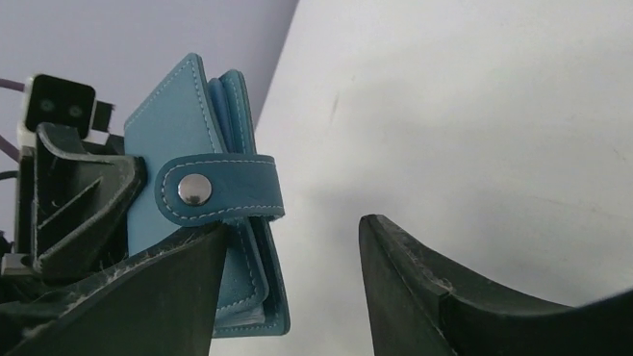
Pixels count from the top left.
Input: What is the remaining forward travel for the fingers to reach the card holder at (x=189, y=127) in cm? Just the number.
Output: 3.5
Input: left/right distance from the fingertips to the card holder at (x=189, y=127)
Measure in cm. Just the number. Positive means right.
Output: -4.0
